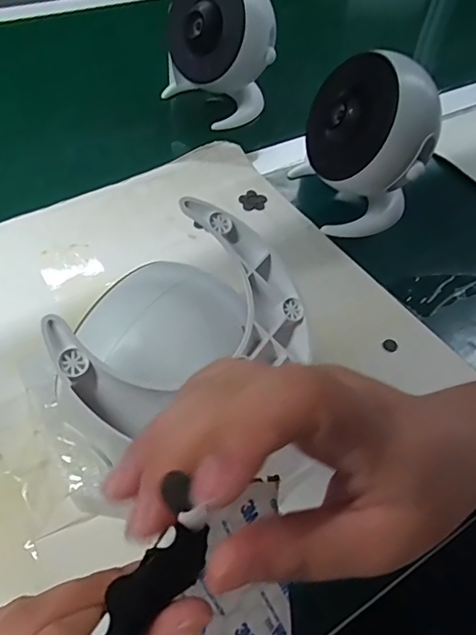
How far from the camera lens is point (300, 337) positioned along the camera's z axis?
0.809ft

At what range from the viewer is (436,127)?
1.364 ft

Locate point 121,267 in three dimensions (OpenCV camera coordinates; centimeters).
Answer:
(-9.5, -4.1, 41.6)

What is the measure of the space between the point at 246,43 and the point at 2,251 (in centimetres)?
31.1

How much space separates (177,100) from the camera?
63.5 centimetres

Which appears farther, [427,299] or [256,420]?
[427,299]

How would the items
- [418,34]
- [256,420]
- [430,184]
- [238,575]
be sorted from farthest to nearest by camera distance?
[418,34] → [430,184] → [238,575] → [256,420]

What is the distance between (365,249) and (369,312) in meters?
0.075

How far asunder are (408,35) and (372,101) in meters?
1.112

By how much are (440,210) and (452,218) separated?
1.3cm

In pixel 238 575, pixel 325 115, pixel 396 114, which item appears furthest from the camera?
pixel 325 115

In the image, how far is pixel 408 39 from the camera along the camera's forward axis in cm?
131.0

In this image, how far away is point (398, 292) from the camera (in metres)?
0.433

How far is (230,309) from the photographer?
0.262 metres

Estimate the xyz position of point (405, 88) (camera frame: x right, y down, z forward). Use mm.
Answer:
(129, -176, 390)

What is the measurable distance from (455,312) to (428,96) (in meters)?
0.175

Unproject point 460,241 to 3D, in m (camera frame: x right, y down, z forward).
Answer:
(0.208, -0.071, 0.476)

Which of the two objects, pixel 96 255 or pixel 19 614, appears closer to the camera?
pixel 19 614

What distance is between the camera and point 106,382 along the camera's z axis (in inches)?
8.21

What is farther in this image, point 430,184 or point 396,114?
point 430,184

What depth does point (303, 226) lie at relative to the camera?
1.545 feet

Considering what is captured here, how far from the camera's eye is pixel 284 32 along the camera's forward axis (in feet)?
5.635

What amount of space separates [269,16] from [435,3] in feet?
3.078
